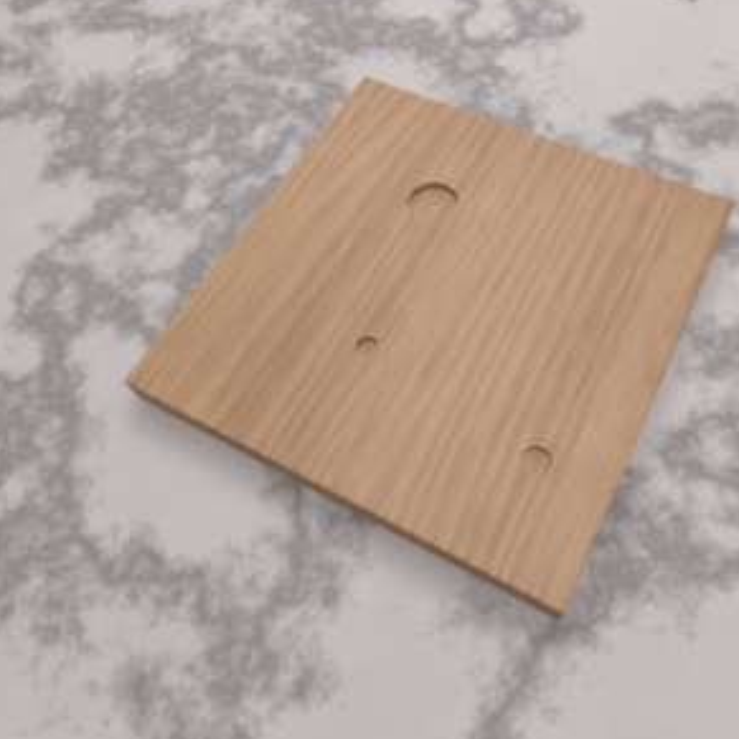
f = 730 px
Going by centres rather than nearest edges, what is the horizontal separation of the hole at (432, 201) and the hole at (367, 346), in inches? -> 2.9
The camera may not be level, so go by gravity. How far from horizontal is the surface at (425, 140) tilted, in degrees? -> 0
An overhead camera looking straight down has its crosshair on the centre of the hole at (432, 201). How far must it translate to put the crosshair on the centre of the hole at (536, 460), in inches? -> 4.8
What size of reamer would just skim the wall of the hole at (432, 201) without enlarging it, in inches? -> 0.9
